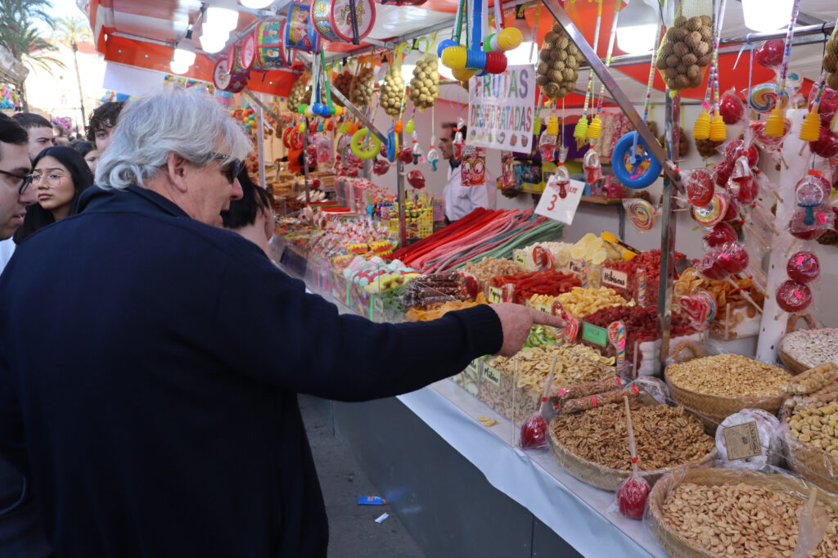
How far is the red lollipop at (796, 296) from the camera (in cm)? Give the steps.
Edge pixels: (775, 296), (812, 296)
Real size ≈ 12.1 cm
Size in the image = 812 - 775 = 37 px
Focal length ≈ 610 px
Distance from the camera = focal length · real size / size in the image = 610 · 12.1 / 37 = 199.5 cm
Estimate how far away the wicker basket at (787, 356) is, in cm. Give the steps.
Edge pixels: (805, 313), (793, 374)
Real size ≈ 21.2 cm
Size in the image = √((805 - 793)² + (374 - 313)²) = 62 px
Distance from the camera = focal length · real size / size in the image = 610 · 21.2 / 62 = 208.6 cm
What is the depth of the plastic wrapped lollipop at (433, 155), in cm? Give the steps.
Edge pixels: (433, 136), (434, 171)
Real size ≈ 22.7 cm
Size in the image = √((434 - 433)² + (171 - 136)²) = 35 px
Distance from the camera = focal length · real size / size in the image = 610 · 22.7 / 35 = 395.6 cm
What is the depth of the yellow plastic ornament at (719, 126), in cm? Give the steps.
Edge pixels: (718, 110), (717, 141)
Real size ≈ 9.5 cm
Size in the image = √((718 - 717)² + (141 - 110)²) = 31 px
Distance from the camera = focal length · real size / size in the image = 610 · 9.5 / 31 = 186.9 cm
